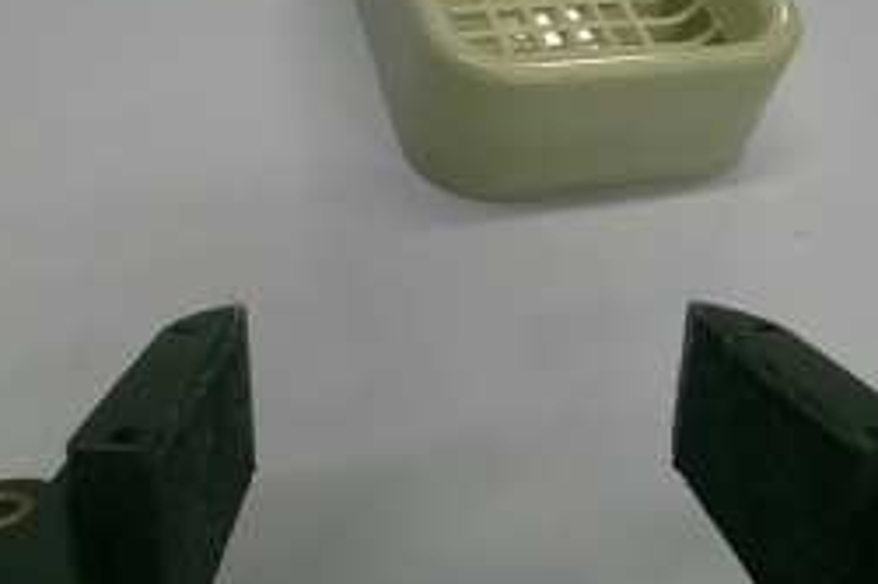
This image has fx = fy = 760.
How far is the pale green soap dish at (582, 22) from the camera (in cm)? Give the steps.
Real size ≈ 9.3 cm
Edges: (372, 47), (795, 47)
Apparent size = 795 - 372 = 423 px
Distance from the camera = focal length * real size / apparent size = 760 * 9.3 / 423 = 16.7 cm
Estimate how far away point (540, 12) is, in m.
0.187
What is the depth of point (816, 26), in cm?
21.5
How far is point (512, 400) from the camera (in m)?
0.143
